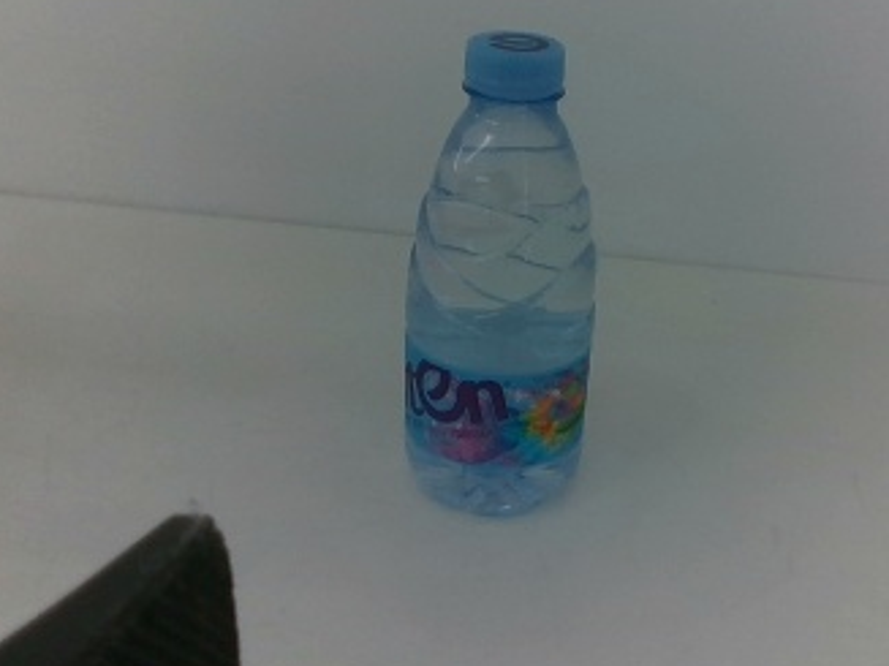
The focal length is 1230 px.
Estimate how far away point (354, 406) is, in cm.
50.4
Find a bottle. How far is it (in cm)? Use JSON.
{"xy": [501, 265], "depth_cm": 39.7}
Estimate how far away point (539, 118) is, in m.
0.391
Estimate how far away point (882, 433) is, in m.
0.528
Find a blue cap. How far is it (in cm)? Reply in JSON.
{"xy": [512, 72], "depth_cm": 37.9}
